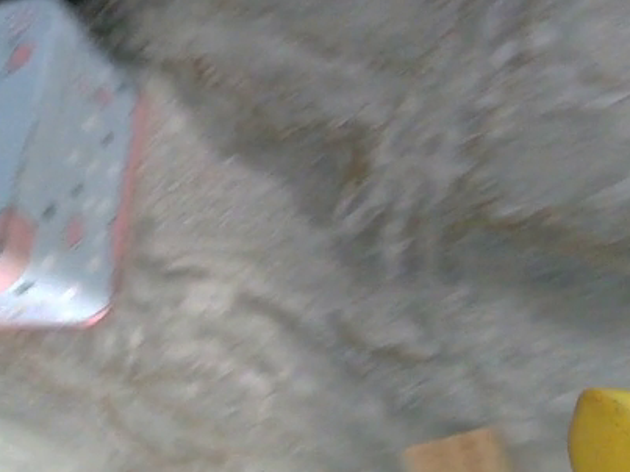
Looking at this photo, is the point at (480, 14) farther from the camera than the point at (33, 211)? Yes.
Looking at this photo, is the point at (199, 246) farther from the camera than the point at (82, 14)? No.
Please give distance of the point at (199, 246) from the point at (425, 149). About 10.6 cm.
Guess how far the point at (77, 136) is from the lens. About 24.8 cm.
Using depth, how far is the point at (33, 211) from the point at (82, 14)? About 18.0 cm.
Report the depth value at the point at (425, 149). About 25.5 cm.
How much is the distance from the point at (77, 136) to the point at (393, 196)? About 13.4 cm.
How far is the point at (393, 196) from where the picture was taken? About 25.2 cm.
